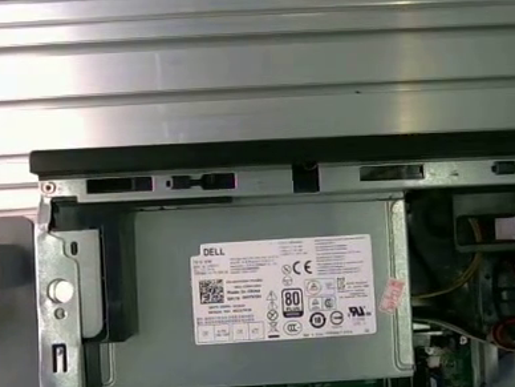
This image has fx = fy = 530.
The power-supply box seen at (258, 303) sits twenty-two centimetres from the camera.
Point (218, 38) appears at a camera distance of thirty-nine centimetres.
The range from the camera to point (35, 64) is thirty-eight centimetres.
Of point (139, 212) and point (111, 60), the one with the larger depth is point (111, 60).
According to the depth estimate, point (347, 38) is forty centimetres from the camera.
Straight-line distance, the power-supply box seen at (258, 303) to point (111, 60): twenty-four centimetres.
